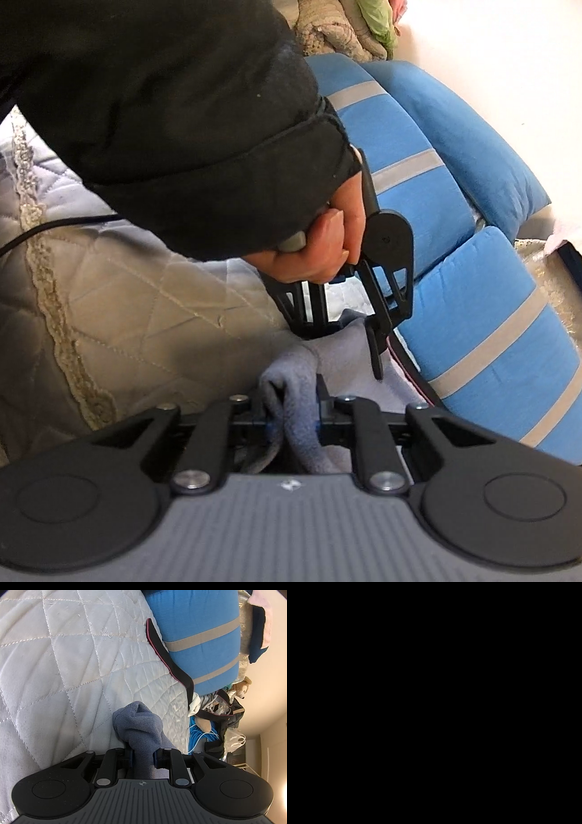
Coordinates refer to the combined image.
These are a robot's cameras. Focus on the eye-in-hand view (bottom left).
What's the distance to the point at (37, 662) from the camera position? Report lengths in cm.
6.2 cm
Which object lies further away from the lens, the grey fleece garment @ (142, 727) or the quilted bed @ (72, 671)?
the grey fleece garment
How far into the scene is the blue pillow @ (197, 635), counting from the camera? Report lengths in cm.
34.4 cm
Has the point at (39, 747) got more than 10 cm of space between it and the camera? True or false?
false
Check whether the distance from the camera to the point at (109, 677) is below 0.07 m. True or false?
false
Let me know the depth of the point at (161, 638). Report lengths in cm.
34.6 cm
